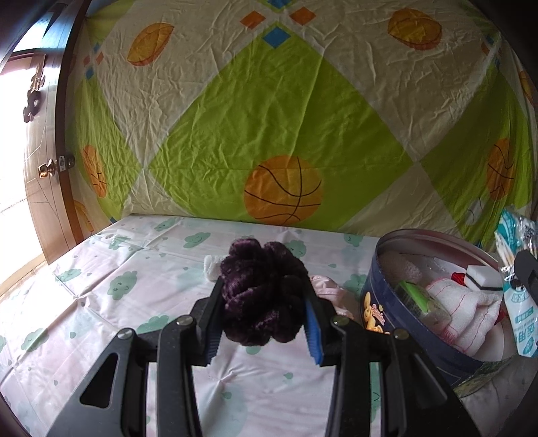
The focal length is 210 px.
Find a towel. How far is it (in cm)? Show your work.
Pixel: (212, 261)
Edges: (207, 280), (216, 255)
Span in the image = √((216 − 207)² + (280 − 255)²) = 27 px
Real span ≈ 3.6 cm
Distance from the camera = focal length × real span ÷ span in the image = 210 × 3.6 ÷ 27 = 28.0 cm
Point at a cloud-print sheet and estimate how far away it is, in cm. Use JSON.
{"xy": [137, 275], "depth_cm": 27.3}
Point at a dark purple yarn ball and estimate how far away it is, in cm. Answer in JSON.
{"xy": [264, 279], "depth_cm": 9.8}
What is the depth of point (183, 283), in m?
0.267
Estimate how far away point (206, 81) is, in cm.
29.5
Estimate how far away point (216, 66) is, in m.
0.278
